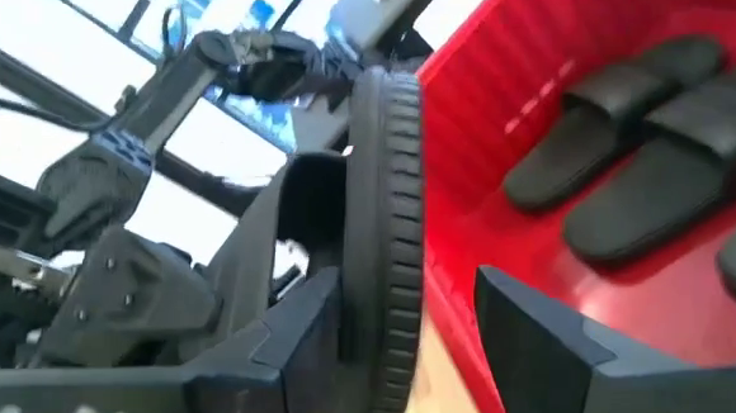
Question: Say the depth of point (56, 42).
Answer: In this image, the depth of point (56, 42) is roughly 313.0 centimetres.

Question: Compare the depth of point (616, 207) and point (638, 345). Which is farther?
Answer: Between point (616, 207) and point (638, 345), the more distant from the lens is point (616, 207).

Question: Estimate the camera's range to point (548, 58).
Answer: The camera is separated from point (548, 58) by 51.4 centimetres.

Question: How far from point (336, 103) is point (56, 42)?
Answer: The real-world distance between point (56, 42) and point (336, 103) is approximately 320.4 centimetres.

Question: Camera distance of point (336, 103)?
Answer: The estimated depth of point (336, 103) from the camera is 109.9 centimetres.

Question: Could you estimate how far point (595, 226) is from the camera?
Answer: The estimated depth of point (595, 226) from the camera is 41.4 centimetres.

